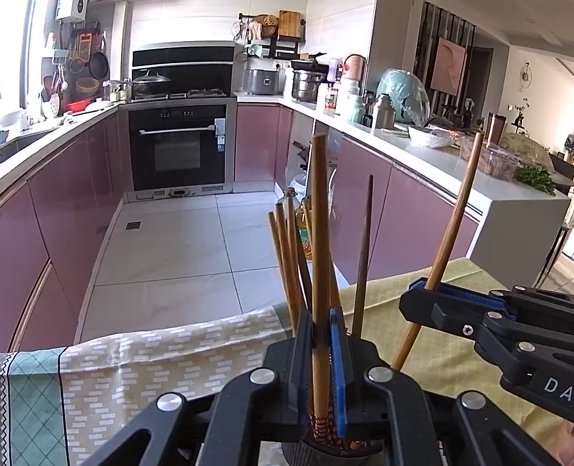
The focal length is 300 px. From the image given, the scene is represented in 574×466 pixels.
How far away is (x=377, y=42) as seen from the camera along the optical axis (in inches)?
57.21

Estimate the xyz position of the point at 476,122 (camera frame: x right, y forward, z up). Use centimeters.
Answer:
(185.2, 242.4, 112.2)

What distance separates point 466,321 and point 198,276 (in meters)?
1.531

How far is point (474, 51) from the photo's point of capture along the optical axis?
2969mm

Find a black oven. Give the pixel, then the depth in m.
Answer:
[177, 148], 2.110 m

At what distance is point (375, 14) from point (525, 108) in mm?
3790

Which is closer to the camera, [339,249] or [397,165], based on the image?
[397,165]

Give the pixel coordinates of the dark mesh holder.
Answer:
[322,464]

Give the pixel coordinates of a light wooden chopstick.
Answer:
(319,265)

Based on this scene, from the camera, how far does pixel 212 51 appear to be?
215.6 cm

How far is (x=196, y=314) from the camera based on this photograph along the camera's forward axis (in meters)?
1.301

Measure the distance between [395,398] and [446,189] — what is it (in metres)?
0.783

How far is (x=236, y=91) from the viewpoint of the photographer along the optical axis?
7.972ft

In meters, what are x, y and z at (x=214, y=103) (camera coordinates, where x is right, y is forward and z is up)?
(-0.542, 2.011, 0.933)

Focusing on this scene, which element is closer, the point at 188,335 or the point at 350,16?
the point at 188,335

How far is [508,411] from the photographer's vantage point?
0.740 feet

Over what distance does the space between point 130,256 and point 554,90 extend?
6262 mm

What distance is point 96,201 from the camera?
1.493 metres

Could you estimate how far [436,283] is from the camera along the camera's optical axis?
13.4cm

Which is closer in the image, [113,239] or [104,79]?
[113,239]
